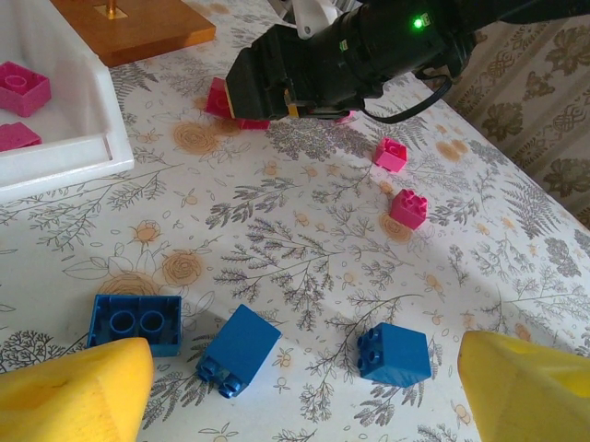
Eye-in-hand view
the floral-printed table covering offset from the jaw tips along pointing direction (metres): 0.205
left/right shift for the blue brick @ <150, 318> (metres): 0.090 left
L/R offset from the fingertips to the white rectangular plastic bin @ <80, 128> (metres): 0.176 left
viewer distance to the blue brick @ <150, 318> (metres): 0.213
the floral-printed table covering left-right relation to gripper: left
the white rectangular plastic bin along-axis offset from the jaw tips (metres): 0.217
